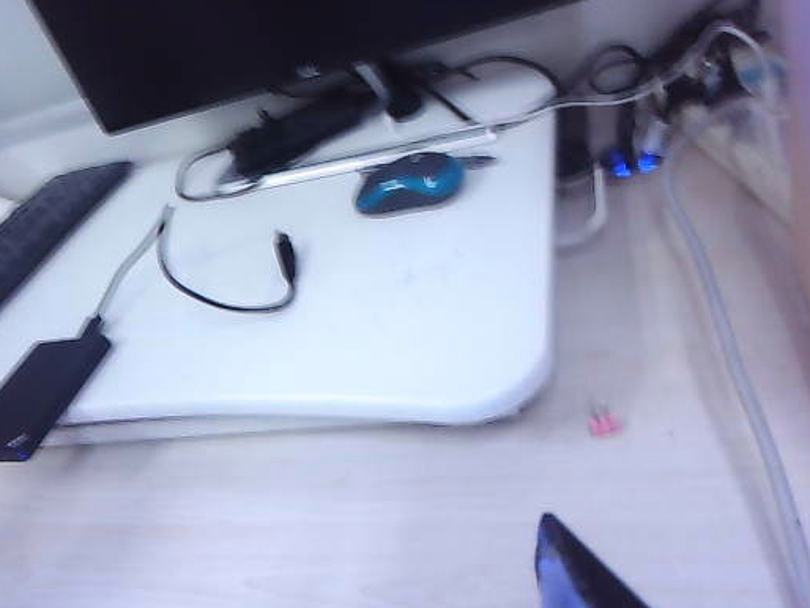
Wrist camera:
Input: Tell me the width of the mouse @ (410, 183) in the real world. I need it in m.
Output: about 0.045 m
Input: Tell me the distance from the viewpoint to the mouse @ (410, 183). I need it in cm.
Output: about 57.6 cm
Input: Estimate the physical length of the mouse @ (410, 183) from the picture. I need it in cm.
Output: about 9.0 cm
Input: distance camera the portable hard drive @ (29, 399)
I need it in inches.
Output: about 21.6 in
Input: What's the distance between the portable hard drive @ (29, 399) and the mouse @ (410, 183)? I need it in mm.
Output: about 340 mm
